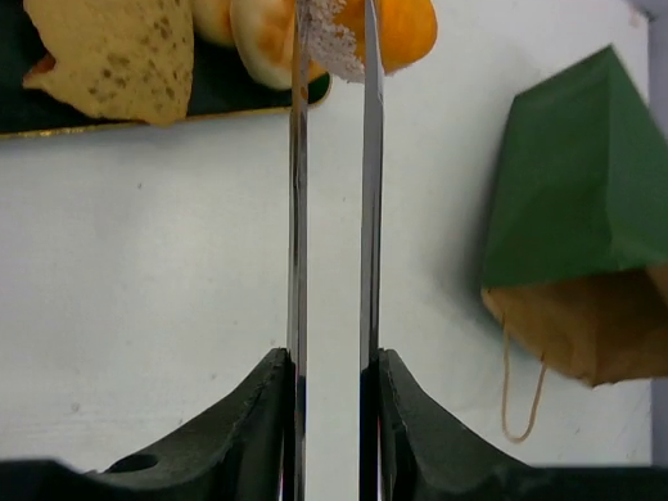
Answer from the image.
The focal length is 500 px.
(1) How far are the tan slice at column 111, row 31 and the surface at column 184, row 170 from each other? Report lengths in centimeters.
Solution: 9.5
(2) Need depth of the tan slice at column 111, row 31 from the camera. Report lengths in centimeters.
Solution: 29.5
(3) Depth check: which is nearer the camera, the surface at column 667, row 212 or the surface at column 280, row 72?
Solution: surface at column 280, row 72
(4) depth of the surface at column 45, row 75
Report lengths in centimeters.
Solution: 29.2
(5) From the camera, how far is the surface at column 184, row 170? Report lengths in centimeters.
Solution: 35.7
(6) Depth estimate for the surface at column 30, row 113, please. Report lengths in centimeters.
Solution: 30.4
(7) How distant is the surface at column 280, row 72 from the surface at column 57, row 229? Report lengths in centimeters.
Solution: 17.6
